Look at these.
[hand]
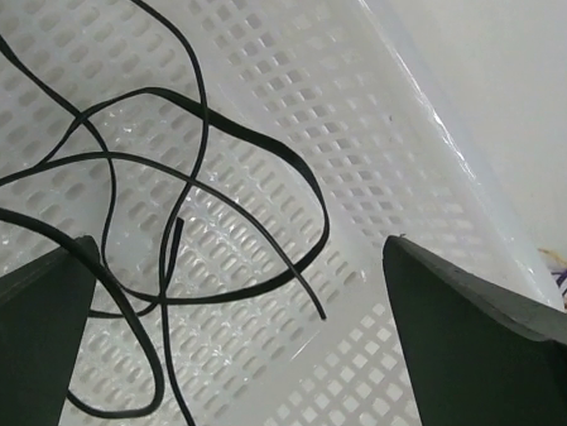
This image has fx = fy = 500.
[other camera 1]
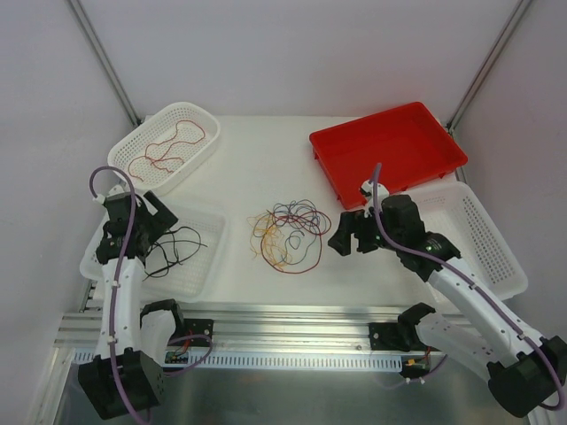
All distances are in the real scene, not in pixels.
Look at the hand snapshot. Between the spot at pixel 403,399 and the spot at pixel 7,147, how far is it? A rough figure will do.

Approx. 9 inches

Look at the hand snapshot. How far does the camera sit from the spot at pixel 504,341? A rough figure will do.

Approx. 3 inches

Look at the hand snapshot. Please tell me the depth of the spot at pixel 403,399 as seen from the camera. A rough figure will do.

Approx. 10 inches

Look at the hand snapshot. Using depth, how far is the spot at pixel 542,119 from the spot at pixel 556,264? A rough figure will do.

Approx. 4 inches

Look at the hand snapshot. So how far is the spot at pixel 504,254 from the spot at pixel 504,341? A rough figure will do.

Approx. 6 inches

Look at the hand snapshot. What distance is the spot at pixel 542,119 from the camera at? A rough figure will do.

Approx. 14 inches

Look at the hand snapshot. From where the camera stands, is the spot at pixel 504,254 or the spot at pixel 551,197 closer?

The spot at pixel 504,254

